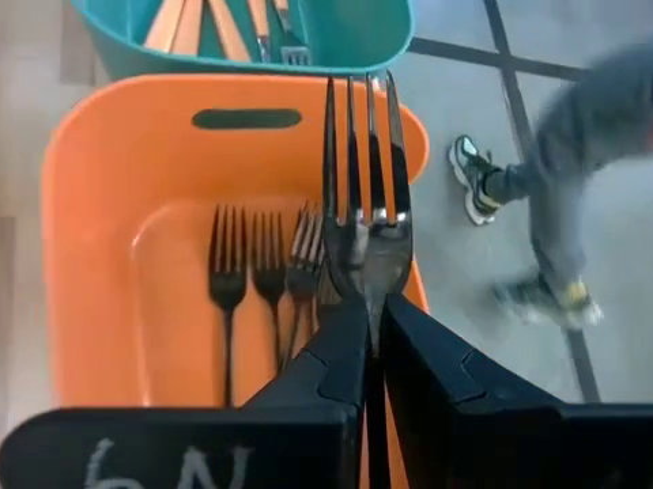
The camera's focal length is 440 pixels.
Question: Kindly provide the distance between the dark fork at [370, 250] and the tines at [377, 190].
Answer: 1.5 cm

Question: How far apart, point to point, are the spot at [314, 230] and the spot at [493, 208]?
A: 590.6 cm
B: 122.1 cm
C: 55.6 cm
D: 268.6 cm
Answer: B

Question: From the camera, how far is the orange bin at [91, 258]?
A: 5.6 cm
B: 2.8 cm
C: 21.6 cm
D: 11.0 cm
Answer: C

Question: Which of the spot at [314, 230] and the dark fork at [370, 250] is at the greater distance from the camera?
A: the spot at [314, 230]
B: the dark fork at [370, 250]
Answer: A

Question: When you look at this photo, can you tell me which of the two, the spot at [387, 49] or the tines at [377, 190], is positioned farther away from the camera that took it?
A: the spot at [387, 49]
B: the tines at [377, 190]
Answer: A

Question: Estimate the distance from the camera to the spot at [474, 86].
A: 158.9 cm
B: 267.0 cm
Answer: A

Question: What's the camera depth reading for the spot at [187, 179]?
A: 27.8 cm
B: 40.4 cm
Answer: A

